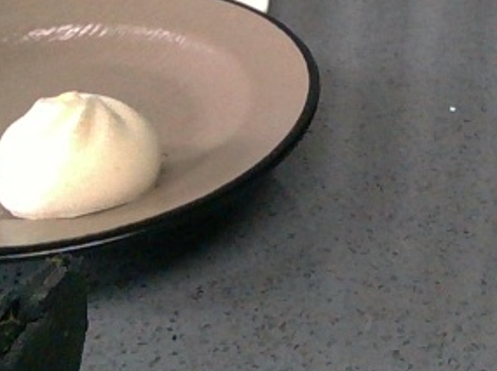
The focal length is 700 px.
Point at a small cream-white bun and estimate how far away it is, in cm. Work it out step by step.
Location: (81, 155)
Edge pixels: (59, 96), (87, 213)
Size in pixels = √((87 − 59)² + (213 − 96)²) = 120 px
Actual size ≈ 4.2 cm
Distance = focal length × actual size ÷ size in pixels = 700 × 4.2 ÷ 120 = 24.5 cm
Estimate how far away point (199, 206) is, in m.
0.224
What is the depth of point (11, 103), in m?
0.335
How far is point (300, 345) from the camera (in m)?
0.234
